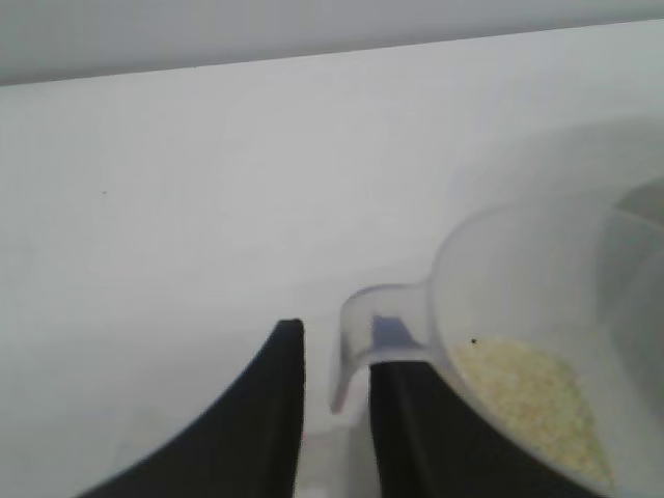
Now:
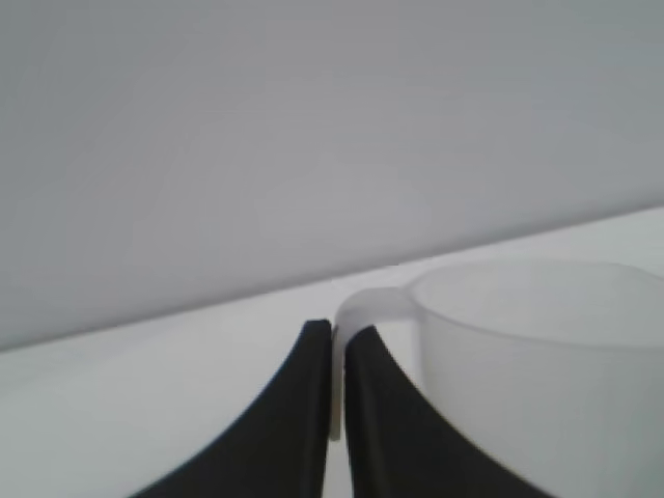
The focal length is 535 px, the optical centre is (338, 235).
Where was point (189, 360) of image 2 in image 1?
[27, 120]
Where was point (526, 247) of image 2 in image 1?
[419, 51]
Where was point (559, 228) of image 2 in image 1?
[451, 38]
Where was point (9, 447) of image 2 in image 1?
out of view
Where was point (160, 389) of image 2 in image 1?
out of view
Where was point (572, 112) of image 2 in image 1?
out of view
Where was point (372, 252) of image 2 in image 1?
[259, 32]
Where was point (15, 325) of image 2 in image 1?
out of view
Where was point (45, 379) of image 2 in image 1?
out of view
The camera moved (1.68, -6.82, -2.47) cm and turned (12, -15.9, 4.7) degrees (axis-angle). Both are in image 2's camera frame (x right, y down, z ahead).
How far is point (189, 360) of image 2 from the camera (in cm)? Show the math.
Same point in image 1: (27, 120)
Lens distortion: small
Corrected for the turn = (27, 120) rotated by (-12, 15.9, -4.7) degrees = (203, 257)
Disparity in y = 257 − 360 = -103 px
Pixels from centre = 257 − 235 = 22 px
Depth = (focal length × move down − pixels from centre × move ahead) / disparity = (535 × (-6.82) − 22 × (-2.47)) / (-103) = (-3648.7 − (-54.34)) / (-103) = -3594.36 / (-103) = 34.9 cm
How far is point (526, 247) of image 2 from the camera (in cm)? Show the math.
Same point in image 1: (419, 51)
Lens distortion: small
Corrected for the turn = (419, 51) rotated by (-12, 15.9, -4.7) degrees = (562, 148)
Disparity in y = 148 − 247 = -99 px
Pixels from centre = 148 − 235 = -87 px
Depth = (focal length × move down − pixels from centre × move ahead) / disparity = (535 × (-6.82) − (-87) × (-2.47)) / (-99) = (-3648.7 − 214.89) / (-99) = -3863.59 / (-99) = 39.0 cm
